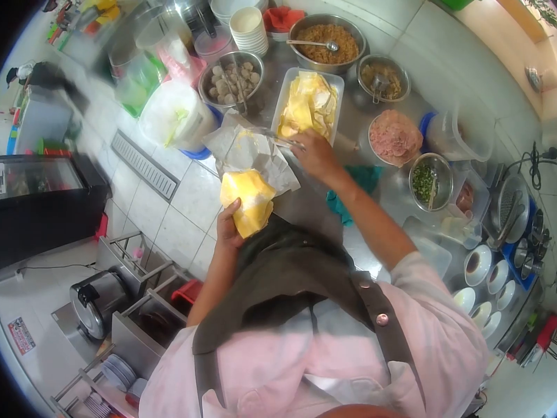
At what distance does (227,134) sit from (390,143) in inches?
18.05

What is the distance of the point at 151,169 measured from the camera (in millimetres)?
1675

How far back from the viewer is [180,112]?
515 mm

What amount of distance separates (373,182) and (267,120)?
35.8 centimetres

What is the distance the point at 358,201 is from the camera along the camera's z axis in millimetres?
402

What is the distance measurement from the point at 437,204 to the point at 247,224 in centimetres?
58.5

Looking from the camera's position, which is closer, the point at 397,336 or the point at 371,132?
the point at 397,336

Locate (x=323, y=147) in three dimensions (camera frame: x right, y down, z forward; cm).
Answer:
(9.2, -12.8, 42.2)

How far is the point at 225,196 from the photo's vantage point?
1.583ft

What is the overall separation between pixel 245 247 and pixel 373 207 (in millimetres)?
362

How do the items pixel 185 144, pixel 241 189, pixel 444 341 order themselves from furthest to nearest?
pixel 185 144, pixel 241 189, pixel 444 341

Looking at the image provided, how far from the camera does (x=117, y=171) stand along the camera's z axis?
1.726 meters

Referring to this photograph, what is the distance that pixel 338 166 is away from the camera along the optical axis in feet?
1.411

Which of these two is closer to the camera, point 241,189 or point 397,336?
point 397,336

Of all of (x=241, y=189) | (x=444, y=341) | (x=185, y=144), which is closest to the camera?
(x=444, y=341)

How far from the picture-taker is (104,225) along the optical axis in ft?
5.810

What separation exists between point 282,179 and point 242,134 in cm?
18.3

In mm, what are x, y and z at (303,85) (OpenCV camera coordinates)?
(65, -359, 548)

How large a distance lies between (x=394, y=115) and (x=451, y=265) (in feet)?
1.846

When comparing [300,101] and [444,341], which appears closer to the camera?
[444,341]

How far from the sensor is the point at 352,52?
0.470 meters

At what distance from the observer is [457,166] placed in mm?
528

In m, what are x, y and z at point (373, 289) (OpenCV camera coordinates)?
(0.111, 0.097, 0.223)
